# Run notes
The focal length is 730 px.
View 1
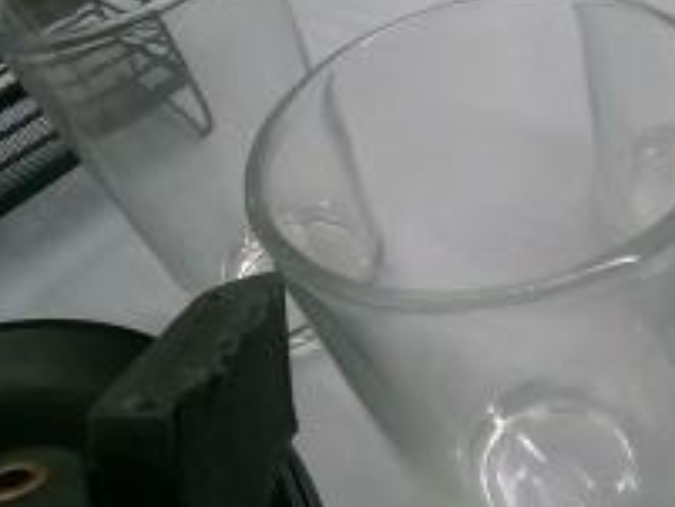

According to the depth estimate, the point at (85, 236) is 295 mm from the camera.
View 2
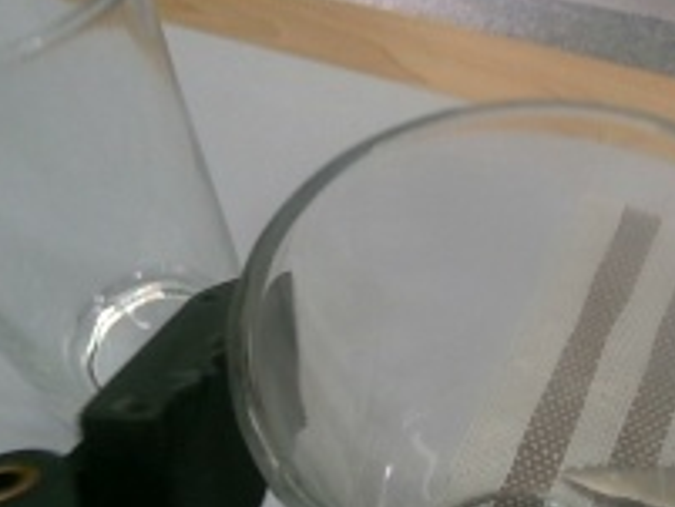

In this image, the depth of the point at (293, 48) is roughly 353 mm.
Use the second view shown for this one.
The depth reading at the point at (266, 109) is 290 mm.
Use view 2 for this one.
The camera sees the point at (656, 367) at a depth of 99 mm.
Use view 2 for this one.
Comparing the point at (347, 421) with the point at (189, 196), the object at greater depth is the point at (189, 196).
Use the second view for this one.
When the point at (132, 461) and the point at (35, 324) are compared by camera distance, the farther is the point at (35, 324).
